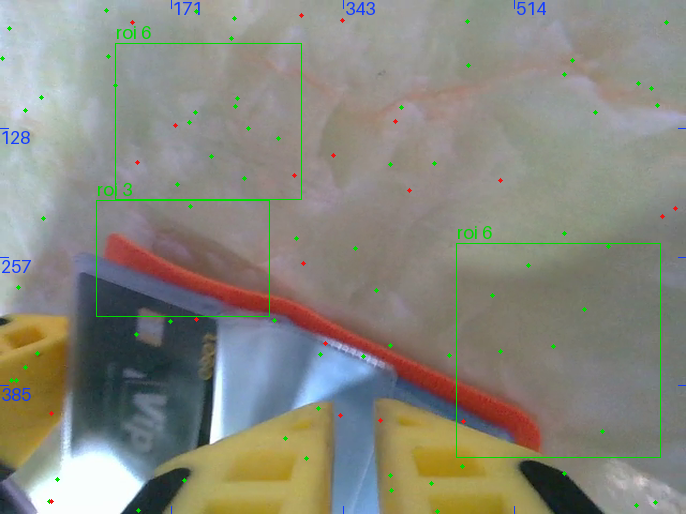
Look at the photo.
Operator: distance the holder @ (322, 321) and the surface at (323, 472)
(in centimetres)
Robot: 5.1cm
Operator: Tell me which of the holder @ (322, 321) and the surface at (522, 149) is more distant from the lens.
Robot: the holder @ (322, 321)
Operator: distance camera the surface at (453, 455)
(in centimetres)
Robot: 7.1cm
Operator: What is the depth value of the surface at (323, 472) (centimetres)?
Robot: 6.9cm
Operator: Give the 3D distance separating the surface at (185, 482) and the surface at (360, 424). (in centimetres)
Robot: 5.7cm
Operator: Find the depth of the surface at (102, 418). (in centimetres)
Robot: 14.6cm
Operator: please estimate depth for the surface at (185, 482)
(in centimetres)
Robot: 6.1cm
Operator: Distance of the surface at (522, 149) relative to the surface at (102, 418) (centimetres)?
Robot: 15.8cm
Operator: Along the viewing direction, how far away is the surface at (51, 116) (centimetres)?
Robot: 17.0cm
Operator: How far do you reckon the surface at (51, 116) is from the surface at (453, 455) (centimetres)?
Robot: 19.4cm
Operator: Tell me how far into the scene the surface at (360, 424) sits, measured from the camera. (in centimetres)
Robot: 10.9cm
